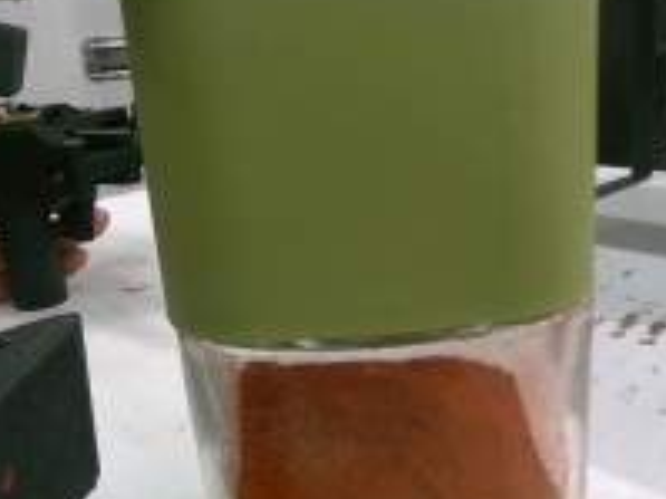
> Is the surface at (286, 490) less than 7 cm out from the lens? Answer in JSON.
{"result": false}
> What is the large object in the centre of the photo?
It is a clear container with a green upper part and reddish-brown contents.
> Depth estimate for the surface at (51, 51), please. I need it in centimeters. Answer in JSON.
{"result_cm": 181.6}
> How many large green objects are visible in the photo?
There is one large green object visible.
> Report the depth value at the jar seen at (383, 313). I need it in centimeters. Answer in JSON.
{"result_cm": 9.0}
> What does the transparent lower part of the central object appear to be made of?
Glass or clear plastic
